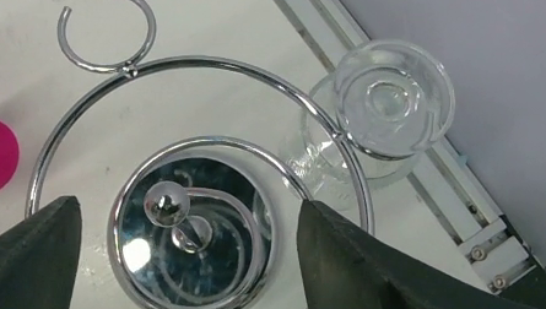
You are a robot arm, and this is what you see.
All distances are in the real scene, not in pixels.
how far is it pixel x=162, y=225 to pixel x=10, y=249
I get 34.3 cm.

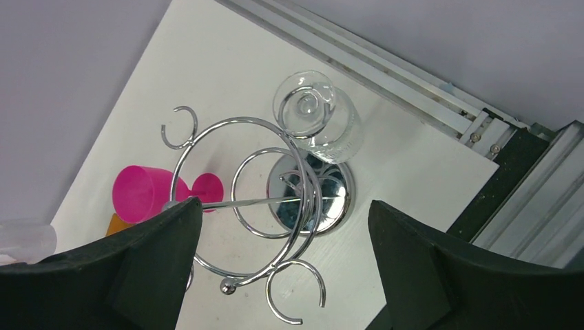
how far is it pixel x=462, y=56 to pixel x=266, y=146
I get 32.1 cm.

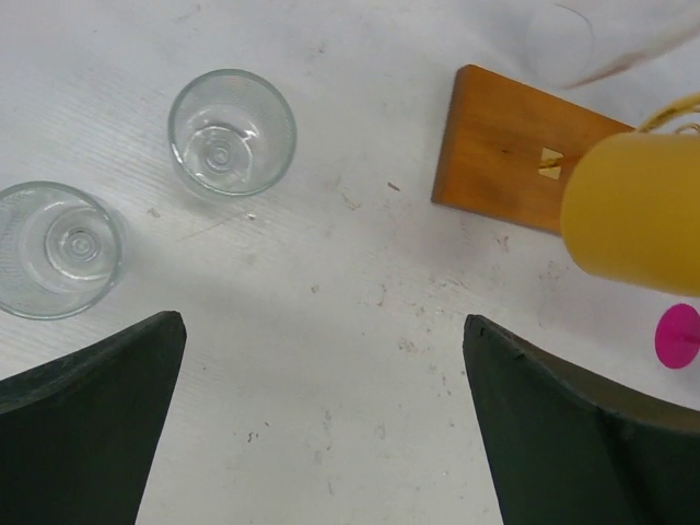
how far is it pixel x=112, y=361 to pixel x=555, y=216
I get 42.8 cm.

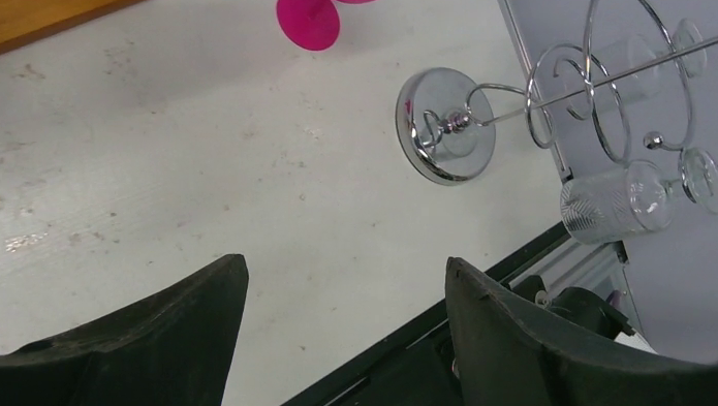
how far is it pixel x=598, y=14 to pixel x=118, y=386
I get 73.6 cm.

